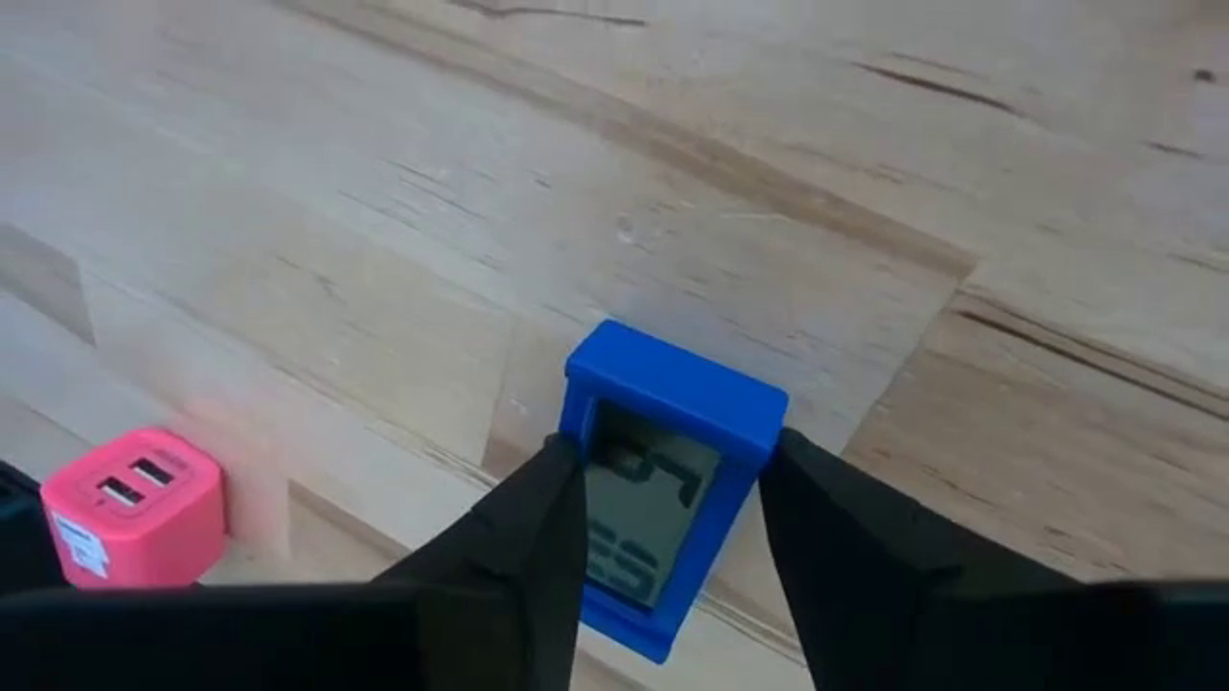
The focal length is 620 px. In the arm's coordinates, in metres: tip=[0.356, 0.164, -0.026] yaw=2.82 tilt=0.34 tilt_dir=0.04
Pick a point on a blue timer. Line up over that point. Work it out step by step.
Blue timer: at (673, 419)
Spot straight below the gripper: (688, 448)
Error right in the picture ≈ 0.001 m
Error up in the picture ≈ 0.014 m
Picture right, in the arm's axes = (cos(yaw), sin(yaw)) = (cos(2.82), sin(2.82)) = (-0.949, 0.316)
Picture up, in the arm's axes = (-sin(yaw), cos(yaw)) = (-0.316, -0.949)
Move = error right × picture right + error up × picture up = 0.001 × (-0.949, 0.316) + 0.014 × (-0.316, -0.949) = (-0.005, -0.013) m
Goal = tip + move = (0.356, 0.164) + (-0.005, -0.013) = (0.351, 0.151) m
Distance to move = √((-0.005)² + (-0.013)²) = 0.014 m
Lined up before the move (within 0.02 m)? 0.014 < 0.02, so yes
